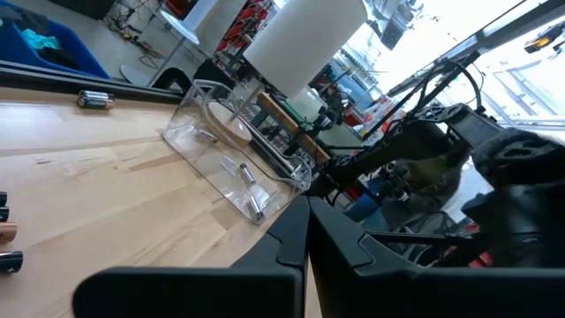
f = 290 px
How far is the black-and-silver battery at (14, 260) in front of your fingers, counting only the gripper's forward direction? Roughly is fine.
About 6cm, forward only.
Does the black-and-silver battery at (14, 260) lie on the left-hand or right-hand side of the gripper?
left
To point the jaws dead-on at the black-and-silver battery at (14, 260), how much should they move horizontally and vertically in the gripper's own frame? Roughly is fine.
Shift 19cm left and 7cm down.
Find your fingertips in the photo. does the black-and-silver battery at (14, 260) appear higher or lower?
The black-and-silver battery at (14, 260) is lower in the photo.
